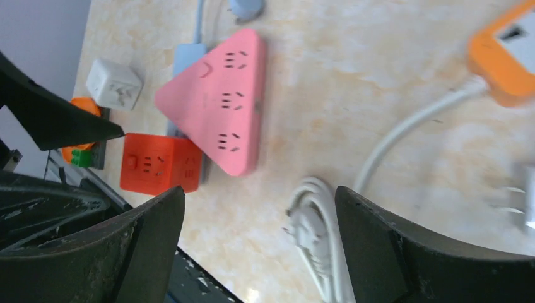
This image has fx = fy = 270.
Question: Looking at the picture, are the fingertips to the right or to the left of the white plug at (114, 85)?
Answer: right

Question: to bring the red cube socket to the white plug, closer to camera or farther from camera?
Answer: farther

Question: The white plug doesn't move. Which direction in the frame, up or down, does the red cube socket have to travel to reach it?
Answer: up

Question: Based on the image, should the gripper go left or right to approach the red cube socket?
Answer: left

